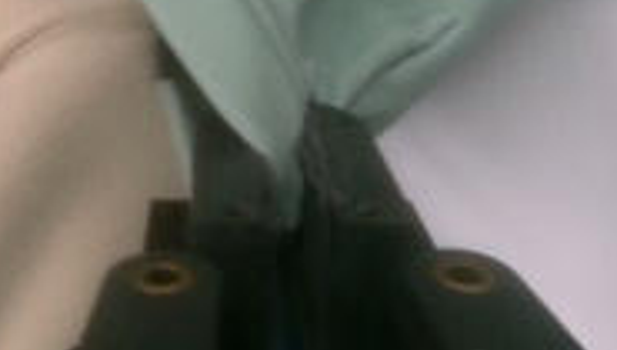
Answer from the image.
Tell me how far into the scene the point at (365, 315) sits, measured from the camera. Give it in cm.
8.1 cm
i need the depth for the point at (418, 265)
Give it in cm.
7.5 cm
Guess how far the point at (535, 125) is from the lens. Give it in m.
0.184 m
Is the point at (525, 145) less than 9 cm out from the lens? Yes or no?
no
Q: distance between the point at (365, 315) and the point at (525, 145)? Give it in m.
0.116 m
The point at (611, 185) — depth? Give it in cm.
17.7 cm
